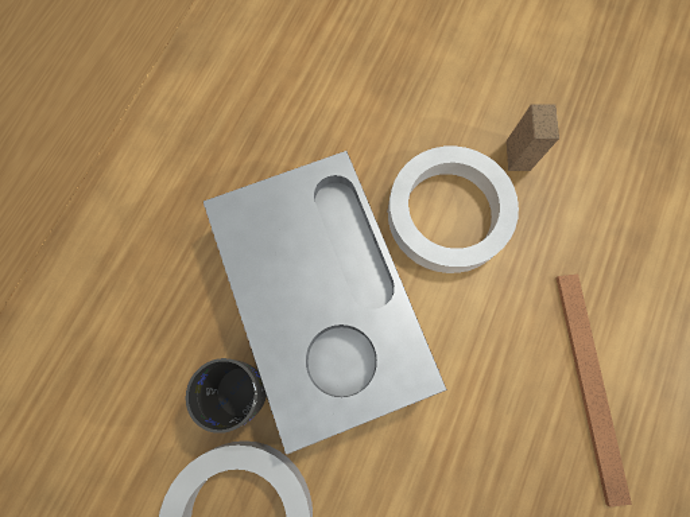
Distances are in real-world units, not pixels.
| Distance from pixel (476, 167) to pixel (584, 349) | 172 mm |
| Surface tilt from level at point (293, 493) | 0° |
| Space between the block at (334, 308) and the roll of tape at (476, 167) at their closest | 18 mm |
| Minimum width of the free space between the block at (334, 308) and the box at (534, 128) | 138 mm |
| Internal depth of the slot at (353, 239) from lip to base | 14 mm |
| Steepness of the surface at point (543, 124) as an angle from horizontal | 0° |
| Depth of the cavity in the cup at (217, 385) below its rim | 60 mm |
